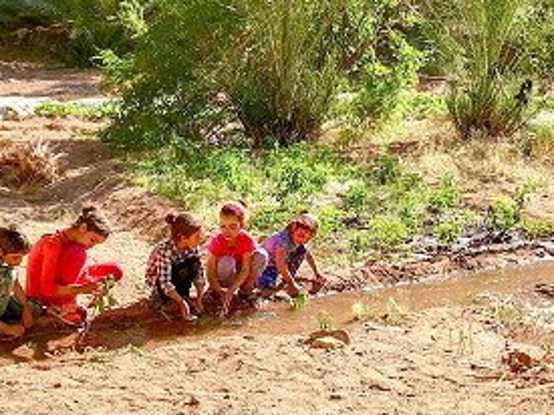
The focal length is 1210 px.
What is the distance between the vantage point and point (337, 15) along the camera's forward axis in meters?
10.6

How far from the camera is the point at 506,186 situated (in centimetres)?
924

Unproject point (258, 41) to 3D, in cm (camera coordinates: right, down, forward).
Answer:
(-16, -144, 1041)

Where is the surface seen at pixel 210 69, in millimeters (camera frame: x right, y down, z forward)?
(-576, -1196, 10410)

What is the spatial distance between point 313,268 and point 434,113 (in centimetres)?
594

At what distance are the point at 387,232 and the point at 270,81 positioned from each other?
11.1ft

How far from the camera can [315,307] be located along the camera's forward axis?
633cm

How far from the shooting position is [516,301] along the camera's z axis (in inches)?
252

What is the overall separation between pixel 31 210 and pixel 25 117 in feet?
15.4

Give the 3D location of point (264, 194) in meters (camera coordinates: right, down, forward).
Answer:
(-0.08, -0.09, 8.33)

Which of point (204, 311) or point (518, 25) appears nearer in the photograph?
point (204, 311)

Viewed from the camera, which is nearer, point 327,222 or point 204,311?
point 204,311

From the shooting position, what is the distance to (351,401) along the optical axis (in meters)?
4.65

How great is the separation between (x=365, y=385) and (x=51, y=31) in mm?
18347

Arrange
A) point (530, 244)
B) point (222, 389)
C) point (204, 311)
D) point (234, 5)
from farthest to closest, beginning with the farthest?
point (234, 5)
point (530, 244)
point (204, 311)
point (222, 389)

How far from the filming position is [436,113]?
12.1m

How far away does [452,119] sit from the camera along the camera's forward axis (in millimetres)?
11484

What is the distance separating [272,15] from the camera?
10188mm

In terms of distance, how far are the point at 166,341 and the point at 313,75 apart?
206 inches

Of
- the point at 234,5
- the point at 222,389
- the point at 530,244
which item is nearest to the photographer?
the point at 222,389

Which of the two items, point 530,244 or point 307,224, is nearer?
point 307,224

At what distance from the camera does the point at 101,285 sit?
590cm

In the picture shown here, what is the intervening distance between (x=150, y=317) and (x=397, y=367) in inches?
56.3
